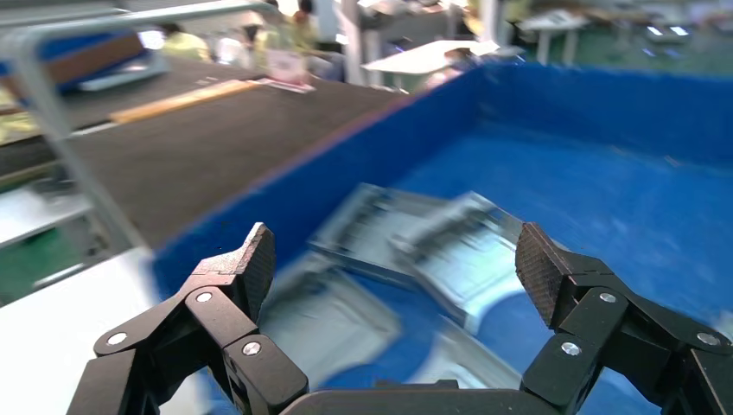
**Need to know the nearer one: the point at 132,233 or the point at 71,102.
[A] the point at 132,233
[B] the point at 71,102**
[A] the point at 132,233

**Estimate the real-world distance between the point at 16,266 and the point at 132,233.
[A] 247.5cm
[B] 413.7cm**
[A] 247.5cm

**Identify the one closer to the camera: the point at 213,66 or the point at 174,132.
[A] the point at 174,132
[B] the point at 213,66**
[A] the point at 174,132

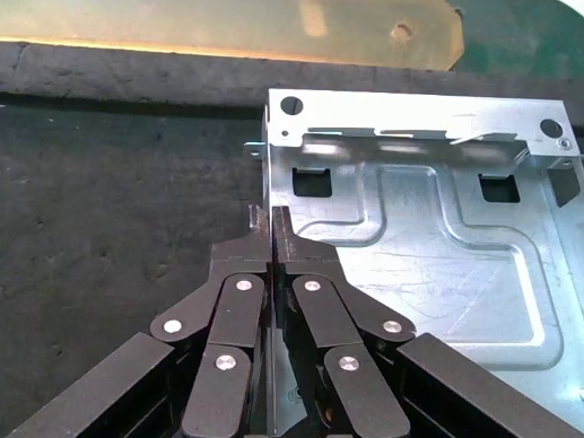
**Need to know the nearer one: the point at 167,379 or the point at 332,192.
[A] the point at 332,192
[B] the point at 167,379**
[B] the point at 167,379

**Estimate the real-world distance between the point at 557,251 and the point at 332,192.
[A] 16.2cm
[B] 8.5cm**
[B] 8.5cm

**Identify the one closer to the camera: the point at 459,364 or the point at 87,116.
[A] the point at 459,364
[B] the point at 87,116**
[A] the point at 459,364

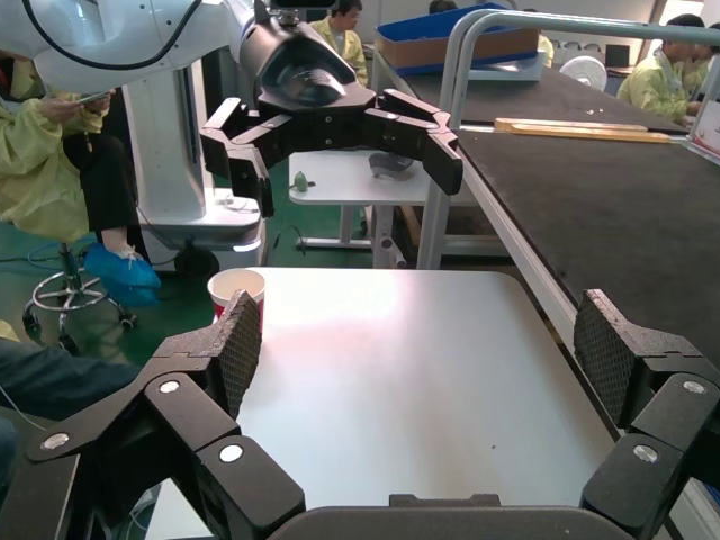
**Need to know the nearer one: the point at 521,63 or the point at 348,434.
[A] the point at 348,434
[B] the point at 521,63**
[A] the point at 348,434

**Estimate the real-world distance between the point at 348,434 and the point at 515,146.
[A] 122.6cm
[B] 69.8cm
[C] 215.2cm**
[B] 69.8cm

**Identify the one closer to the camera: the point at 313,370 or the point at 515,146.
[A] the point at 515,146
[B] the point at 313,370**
[B] the point at 313,370

